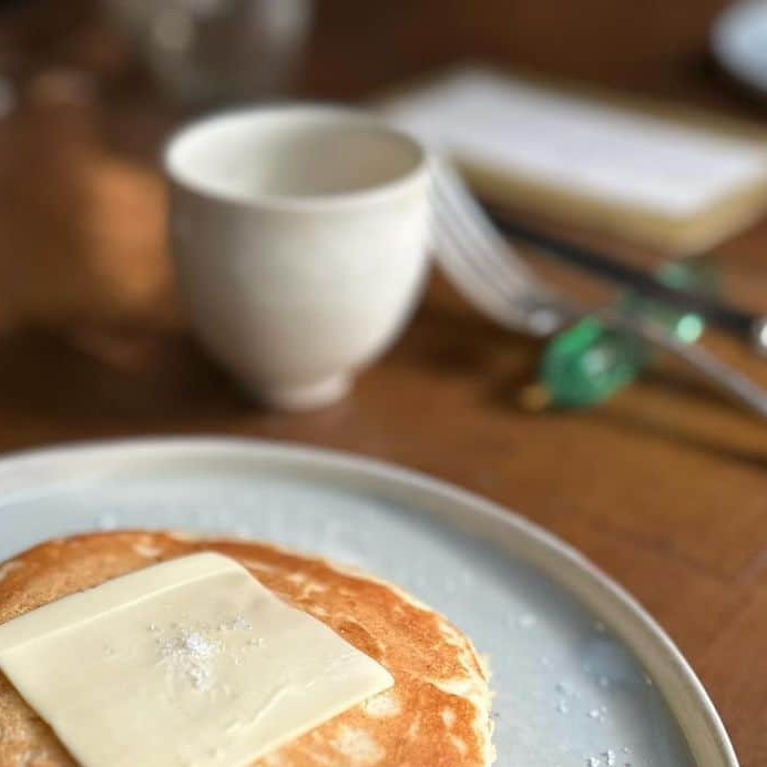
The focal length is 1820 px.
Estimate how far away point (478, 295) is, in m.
0.581
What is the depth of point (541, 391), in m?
0.548
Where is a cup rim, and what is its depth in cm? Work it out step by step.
Position in the image: (292, 200)
Edges: (160, 154), (428, 160)
Size in the image = sqrt((428 - 160)**2 + (160 - 154)**2) = 268 px
Actual size ~ 7.6 cm
Distance = focal length * actual size / size in the image = 1820 * 7.6 / 268 = 51.6 cm
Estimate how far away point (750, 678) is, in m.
0.426
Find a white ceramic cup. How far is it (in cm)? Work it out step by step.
Position in the image: (298, 243)
Edges: (288, 104), (309, 406)
Size in the image = sqrt((309 - 288)**2 + (406 - 104)**2) = 303 px
Actual size ~ 8.5 cm
Distance = focal length * actual size / size in the image = 1820 * 8.5 / 303 = 51.1 cm
